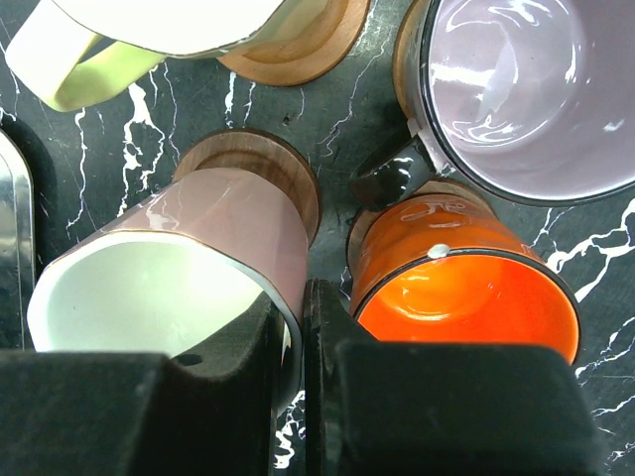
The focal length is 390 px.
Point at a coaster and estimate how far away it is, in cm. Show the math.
Position in the image: (254, 151)
Edges: (194, 145), (320, 203)
Span in pixels = √((320 - 194)² + (203 - 145)²) = 139 px
Physical span ≈ 7.6 cm
Distance from the camera = focal length · physical span / span in pixels = 390 · 7.6 / 139 = 21.3 cm
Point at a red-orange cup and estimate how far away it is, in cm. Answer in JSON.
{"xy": [444, 275], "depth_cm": 22.6}
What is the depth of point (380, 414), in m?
0.031
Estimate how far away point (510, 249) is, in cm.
13.7
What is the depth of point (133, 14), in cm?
9.0
